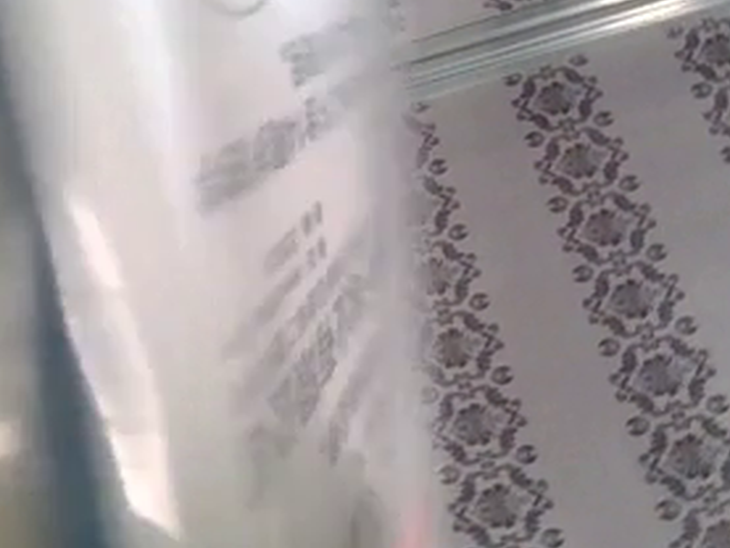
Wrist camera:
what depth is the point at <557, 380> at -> 755 millimeters
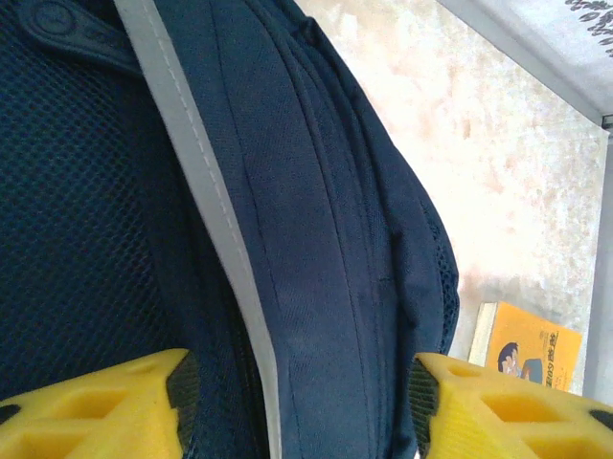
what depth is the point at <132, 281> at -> 93 millimeters
